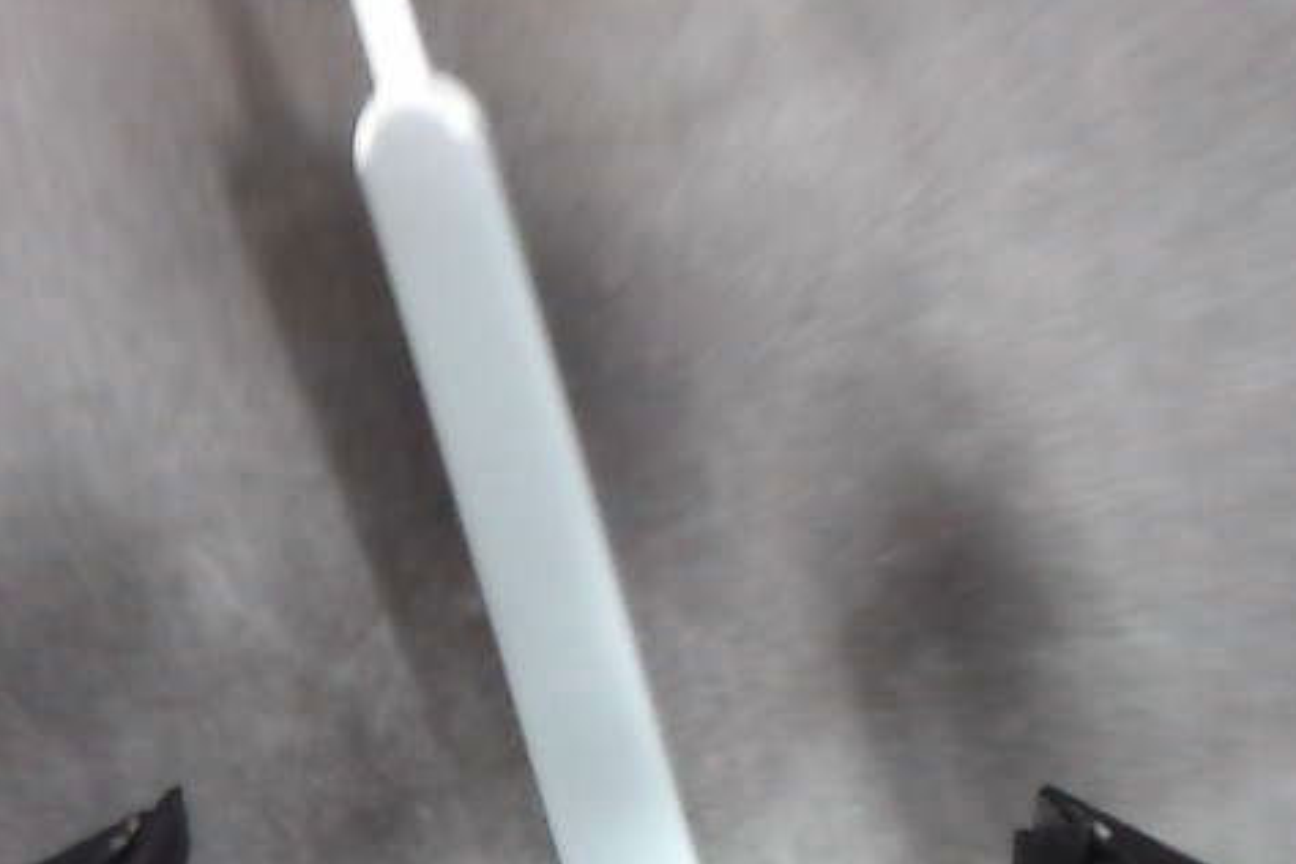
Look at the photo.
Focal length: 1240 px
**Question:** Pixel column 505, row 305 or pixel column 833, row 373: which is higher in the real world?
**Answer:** pixel column 505, row 305

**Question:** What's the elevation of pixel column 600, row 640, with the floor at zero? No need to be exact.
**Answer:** 2 cm

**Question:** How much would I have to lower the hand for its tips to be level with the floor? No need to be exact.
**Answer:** 5 cm

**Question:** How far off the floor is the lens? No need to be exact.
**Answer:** 19 cm

